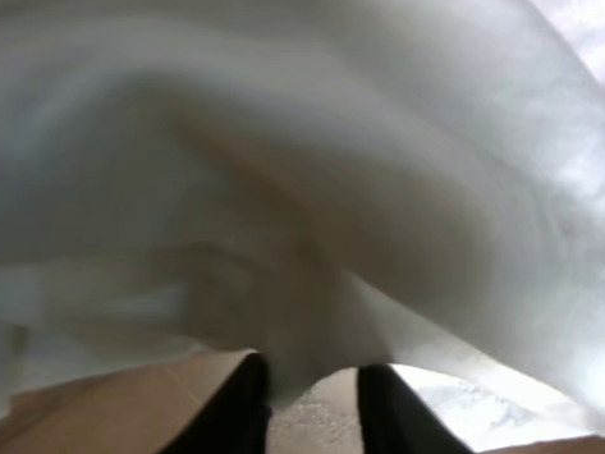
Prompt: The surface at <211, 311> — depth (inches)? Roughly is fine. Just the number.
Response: 4

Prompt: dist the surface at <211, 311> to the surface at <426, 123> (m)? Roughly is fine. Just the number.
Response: 0.06

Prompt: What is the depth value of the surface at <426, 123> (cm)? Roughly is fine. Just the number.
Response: 8

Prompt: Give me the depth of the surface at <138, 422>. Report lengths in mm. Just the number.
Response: 107

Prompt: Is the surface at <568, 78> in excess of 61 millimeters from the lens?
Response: Yep

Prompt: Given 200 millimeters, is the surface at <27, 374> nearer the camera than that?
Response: Yep

